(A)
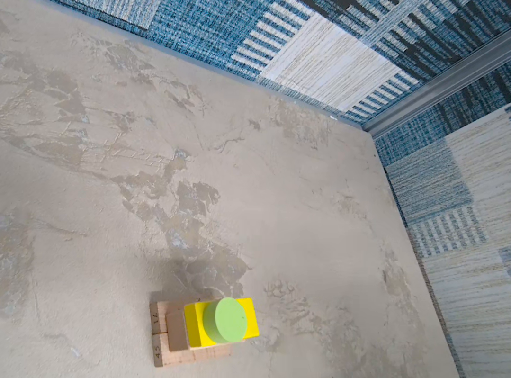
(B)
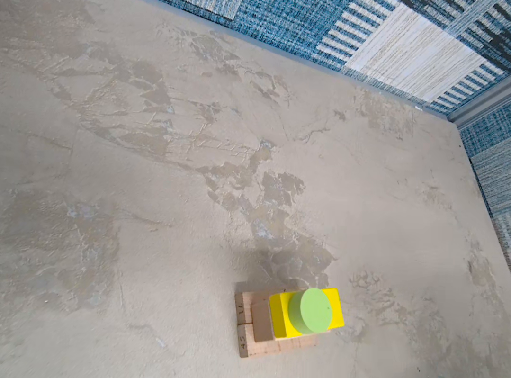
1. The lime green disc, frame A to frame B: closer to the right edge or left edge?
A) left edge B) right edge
B) right edge
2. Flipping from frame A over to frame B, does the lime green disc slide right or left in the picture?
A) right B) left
A) right
